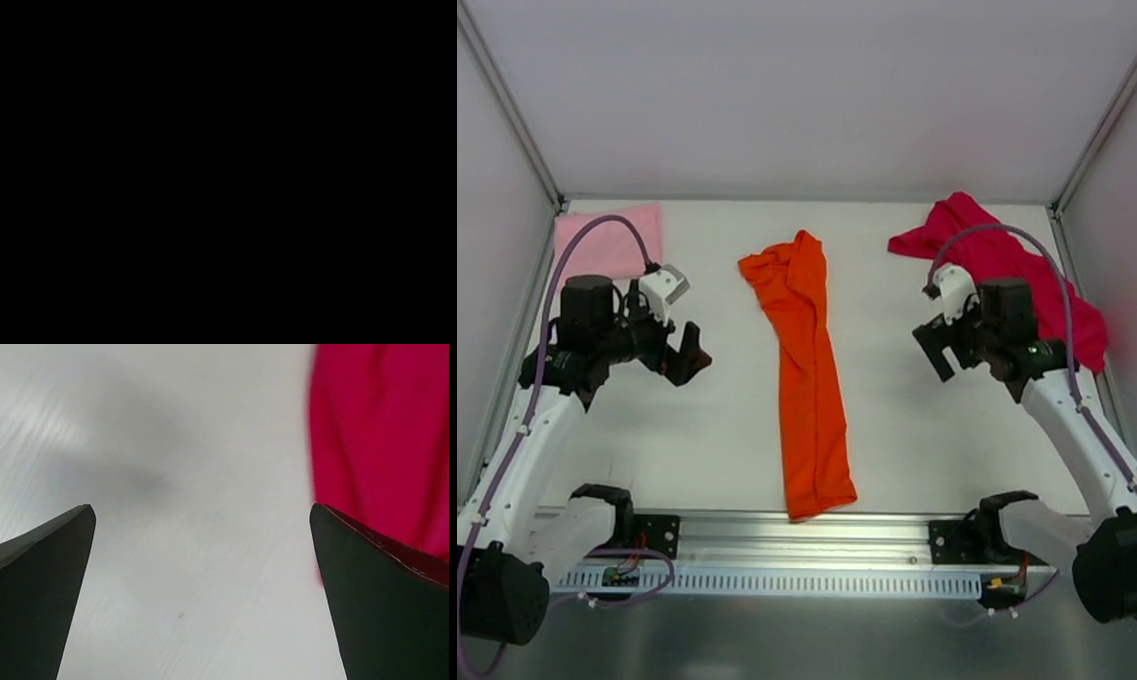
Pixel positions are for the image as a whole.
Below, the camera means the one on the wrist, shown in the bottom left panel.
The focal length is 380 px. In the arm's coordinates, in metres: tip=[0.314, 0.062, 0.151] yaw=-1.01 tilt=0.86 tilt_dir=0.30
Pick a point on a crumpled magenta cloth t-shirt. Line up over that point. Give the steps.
Crumpled magenta cloth t-shirt: at (397, 396)
Spot straight below the gripper: (150, 482)
Gap right in the picture ~ 0.204 m
Gap up in the picture ~ 0.068 m
Picture right, in the arm's axes = (cos(yaw), sin(yaw)) = (cos(-1.01), sin(-1.01)) = (0.532, -0.847)
Picture up, in the arm's axes = (-sin(yaw), cos(yaw)) = (0.847, 0.532)
Move = gap right * picture right + gap up * picture up = 0.204 * (0.532, -0.847) + 0.068 * (0.847, 0.532) = (0.166, -0.137) m
New position = tip + move = (0.314, 0.062) + (0.166, -0.137) = (0.480, -0.075) m
Distance to move = sqrt(0.166**2 + (-0.137)**2) = 0.215 m
Lined up before moving (within 0.02 m)? 0.215 >= 0.02, so no
